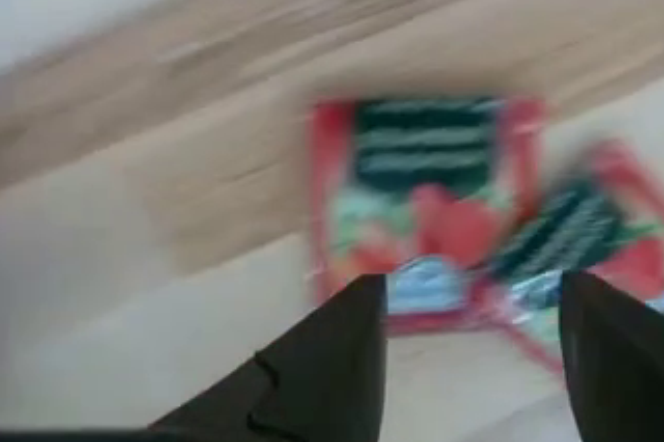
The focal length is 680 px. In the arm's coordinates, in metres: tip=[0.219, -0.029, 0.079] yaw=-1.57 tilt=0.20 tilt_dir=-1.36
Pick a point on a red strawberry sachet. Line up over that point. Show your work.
Red strawberry sachet: pixel (424, 160)
Going straight down, the gripper lands at: (392, 161)
Offset right in the picture ≈ 0.010 m
Offset up in the picture ≈ 0.000 m
Picture right, in the arm's axes = (cos(yaw), sin(yaw)) = (cos(-1.57), sin(-1.57)) = (0.001, -1.000)
Picture up, in the arm's axes = (-sin(yaw), cos(yaw)) = (1.000, 0.001)
Move = offset right × picture right + offset up × picture up = 0.010 × (0.001, -1.000) + 0.000 × (1.000, 0.001) = (0.000, -0.010) m
Goal = tip + move = (0.219, -0.029) + (0.000, -0.010) = (0.219, -0.039) m
Length of the move = √(0.000² + (-0.010)²) = 0.010 m
Lined up already (within 0.02 m)? 0.010 < 0.02, so yes
